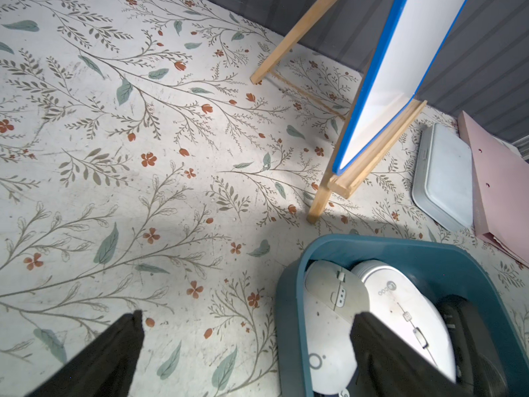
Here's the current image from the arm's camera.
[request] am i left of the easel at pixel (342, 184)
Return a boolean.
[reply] True
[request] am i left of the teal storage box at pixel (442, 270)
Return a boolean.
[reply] True
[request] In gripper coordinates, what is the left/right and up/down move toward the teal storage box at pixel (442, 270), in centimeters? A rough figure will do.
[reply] Move the gripper 24 cm right and 10 cm down.
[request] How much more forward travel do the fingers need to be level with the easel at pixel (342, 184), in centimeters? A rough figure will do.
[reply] The easel at pixel (342, 184): 12 cm.
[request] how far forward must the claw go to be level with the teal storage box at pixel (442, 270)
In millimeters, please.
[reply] 138 mm ahead.
